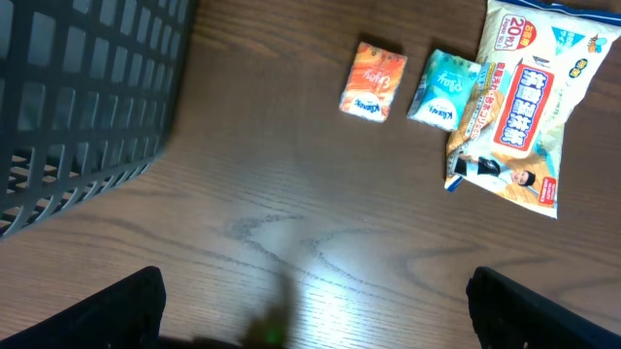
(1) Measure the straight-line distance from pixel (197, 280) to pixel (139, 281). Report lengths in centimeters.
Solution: In the real scene, pixel (197, 280) and pixel (139, 281) are separated by 35.3 cm, point to point.
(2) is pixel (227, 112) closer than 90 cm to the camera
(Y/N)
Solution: Y
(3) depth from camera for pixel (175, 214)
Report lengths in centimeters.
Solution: The depth at pixel (175, 214) is 39.6 cm.
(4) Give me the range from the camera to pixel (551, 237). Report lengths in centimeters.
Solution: In camera coordinates, pixel (551, 237) has a depth of 37.5 cm.
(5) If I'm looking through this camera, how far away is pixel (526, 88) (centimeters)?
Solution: From the lens, pixel (526, 88) is about 31.8 cm away.
